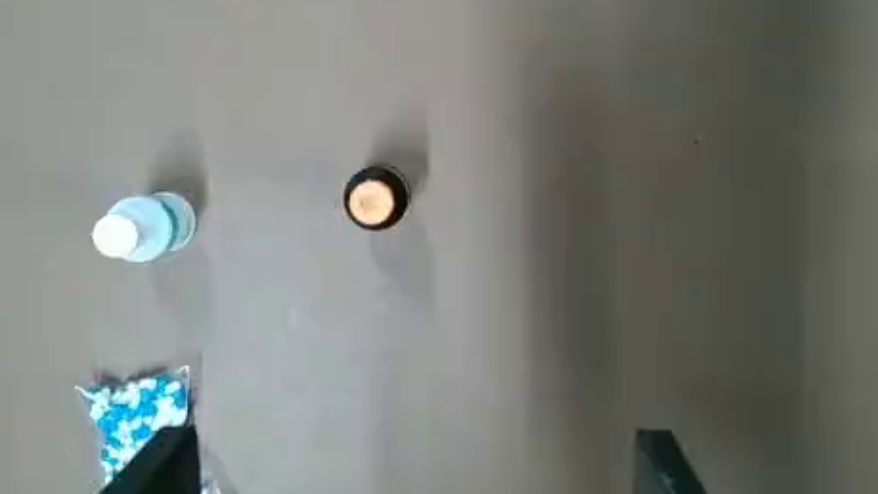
How far must the fingertips go to be at the white bottle? 41.3 centimeters.
